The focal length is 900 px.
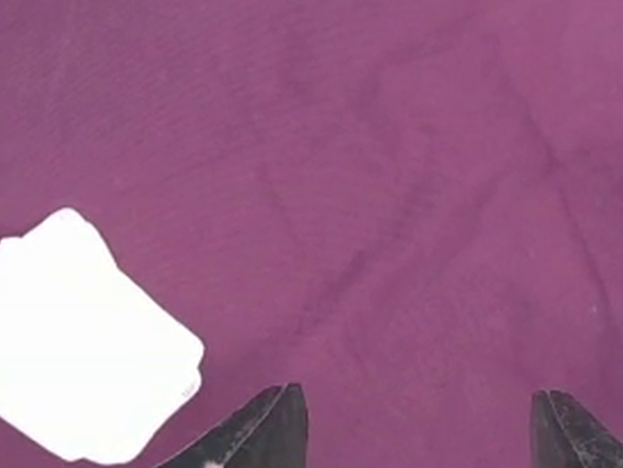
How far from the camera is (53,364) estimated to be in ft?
0.990

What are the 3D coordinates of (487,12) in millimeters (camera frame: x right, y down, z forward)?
(70, -87, 353)

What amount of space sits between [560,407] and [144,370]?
0.207 m

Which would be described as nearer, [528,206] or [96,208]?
[96,208]

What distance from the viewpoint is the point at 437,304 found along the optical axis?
345mm

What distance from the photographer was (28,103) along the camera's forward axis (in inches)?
12.23

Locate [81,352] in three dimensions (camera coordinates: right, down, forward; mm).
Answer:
(-74, 39, 305)

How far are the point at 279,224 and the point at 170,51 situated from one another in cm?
7.0

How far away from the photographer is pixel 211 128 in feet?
1.067

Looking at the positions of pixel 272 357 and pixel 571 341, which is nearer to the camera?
pixel 272 357

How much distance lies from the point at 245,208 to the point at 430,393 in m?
0.100

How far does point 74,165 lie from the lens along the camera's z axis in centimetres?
31.4

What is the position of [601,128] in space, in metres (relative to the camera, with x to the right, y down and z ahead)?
(0.121, -0.044, 0.366)

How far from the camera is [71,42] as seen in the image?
0.315 m

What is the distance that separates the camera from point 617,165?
1.205 feet

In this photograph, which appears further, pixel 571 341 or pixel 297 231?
pixel 571 341

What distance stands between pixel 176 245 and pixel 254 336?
0.042 meters

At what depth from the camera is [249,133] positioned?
12.94 inches

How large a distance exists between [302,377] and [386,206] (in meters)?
0.072

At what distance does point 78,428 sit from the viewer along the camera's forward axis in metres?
0.304

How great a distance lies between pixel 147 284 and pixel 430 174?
113 millimetres
